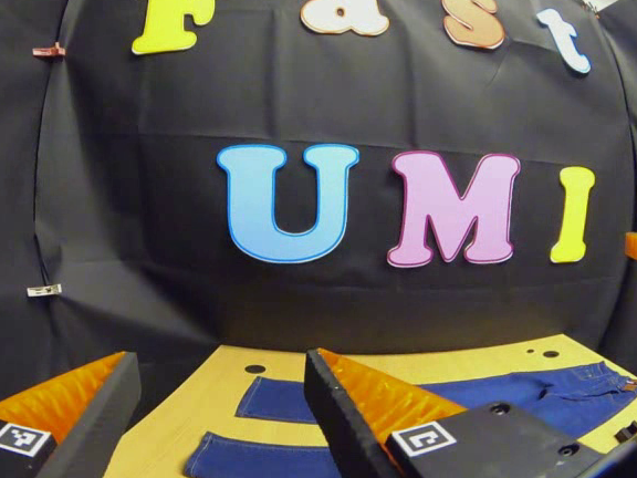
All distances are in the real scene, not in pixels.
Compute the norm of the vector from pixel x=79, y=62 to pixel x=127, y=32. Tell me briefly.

Straight line: 15.5 cm.

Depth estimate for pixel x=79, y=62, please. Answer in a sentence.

That's 62.2 cm.

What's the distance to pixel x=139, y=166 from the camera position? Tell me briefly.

Depth: 68.2 cm.

